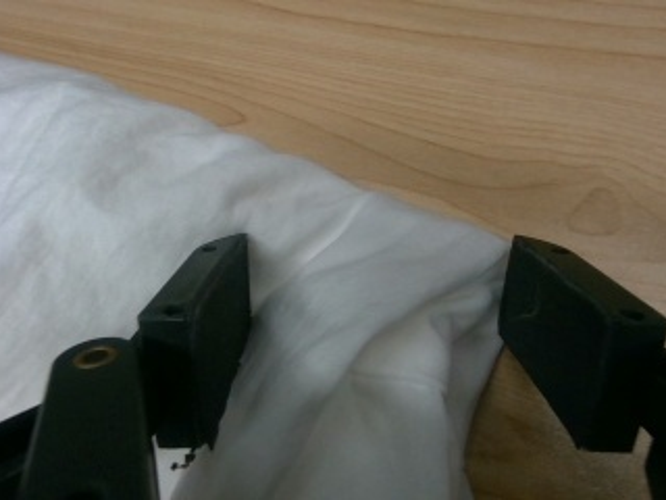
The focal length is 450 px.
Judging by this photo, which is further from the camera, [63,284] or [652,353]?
[63,284]

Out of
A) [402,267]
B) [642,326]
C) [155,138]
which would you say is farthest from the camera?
[155,138]

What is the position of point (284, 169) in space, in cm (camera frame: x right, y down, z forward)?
(-1.2, -2.0, 11.5)

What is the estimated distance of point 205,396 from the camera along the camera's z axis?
73 millimetres

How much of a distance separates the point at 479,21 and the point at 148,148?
111 millimetres

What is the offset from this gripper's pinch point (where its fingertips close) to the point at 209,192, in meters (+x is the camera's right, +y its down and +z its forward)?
(-0.040, -0.021, 0.002)

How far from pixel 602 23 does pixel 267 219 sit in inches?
4.72

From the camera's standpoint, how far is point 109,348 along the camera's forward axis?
67 millimetres

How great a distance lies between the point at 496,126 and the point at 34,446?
126mm

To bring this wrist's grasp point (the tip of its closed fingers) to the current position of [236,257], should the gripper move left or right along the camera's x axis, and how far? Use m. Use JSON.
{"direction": "left", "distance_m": 0.028}

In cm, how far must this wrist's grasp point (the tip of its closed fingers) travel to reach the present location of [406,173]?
3.3

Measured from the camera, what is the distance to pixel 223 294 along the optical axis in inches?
3.28

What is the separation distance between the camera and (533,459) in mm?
96

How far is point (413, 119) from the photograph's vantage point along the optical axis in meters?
0.133

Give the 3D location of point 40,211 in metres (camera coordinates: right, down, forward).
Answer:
(-0.079, -0.010, 0.121)

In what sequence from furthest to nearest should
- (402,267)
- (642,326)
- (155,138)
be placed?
(155,138), (402,267), (642,326)

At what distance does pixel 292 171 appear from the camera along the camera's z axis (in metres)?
0.114

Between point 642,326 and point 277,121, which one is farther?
point 277,121

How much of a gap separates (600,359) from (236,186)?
0.281 feet

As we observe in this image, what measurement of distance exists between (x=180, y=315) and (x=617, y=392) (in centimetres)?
6.7

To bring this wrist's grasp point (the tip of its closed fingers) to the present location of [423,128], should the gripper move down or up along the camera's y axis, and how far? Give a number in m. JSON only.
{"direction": "up", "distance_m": 0.042}

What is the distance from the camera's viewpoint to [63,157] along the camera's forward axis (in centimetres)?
13.1

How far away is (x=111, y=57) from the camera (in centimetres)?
16.4

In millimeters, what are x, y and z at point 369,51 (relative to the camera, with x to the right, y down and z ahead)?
(12, -65, 147)

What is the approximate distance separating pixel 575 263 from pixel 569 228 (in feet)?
0.123

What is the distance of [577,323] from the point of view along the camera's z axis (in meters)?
0.071

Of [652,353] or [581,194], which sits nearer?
[652,353]
